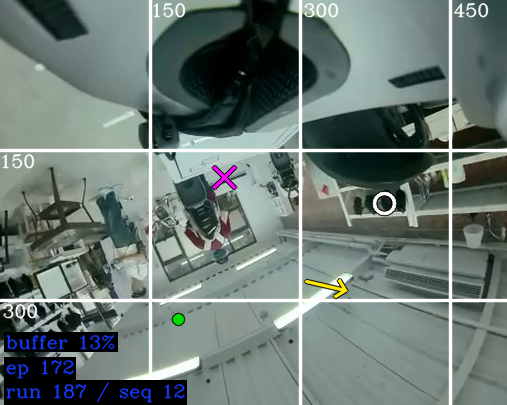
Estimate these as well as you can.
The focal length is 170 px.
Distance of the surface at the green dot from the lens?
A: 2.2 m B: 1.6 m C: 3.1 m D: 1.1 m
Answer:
C
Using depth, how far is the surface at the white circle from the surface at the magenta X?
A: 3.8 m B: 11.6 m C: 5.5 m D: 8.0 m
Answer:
A
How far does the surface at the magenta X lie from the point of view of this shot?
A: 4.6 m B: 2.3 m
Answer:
A
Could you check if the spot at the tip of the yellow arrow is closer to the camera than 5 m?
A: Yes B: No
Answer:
A
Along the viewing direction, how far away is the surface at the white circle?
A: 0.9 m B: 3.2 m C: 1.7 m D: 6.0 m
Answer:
C
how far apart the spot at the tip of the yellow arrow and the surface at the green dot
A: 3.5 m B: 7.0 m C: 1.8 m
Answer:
A
